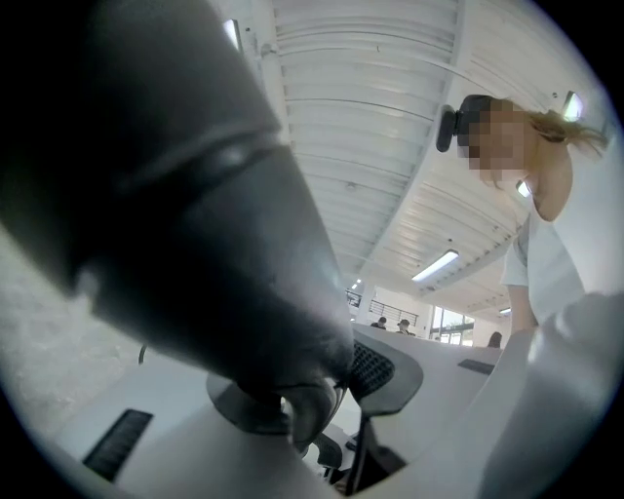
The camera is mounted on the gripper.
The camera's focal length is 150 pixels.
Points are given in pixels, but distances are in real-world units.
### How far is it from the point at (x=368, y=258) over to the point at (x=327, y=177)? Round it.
Approximately 2.1 meters

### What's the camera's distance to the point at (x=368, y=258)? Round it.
Approximately 3.3 meters

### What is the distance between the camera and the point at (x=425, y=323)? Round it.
Approximately 4.0 meters

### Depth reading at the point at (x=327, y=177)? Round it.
Approximately 2.1 meters

